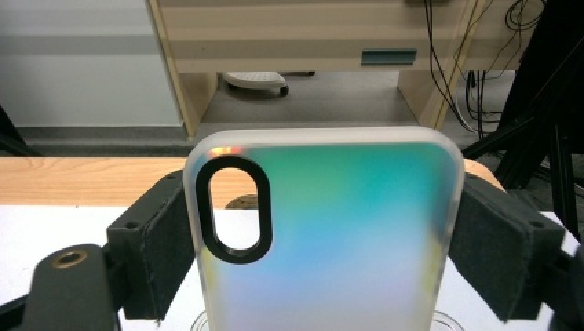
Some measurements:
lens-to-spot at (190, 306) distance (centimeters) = 19
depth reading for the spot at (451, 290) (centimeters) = 19
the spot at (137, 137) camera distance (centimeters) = 145
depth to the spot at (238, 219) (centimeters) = 25
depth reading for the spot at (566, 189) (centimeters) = 96
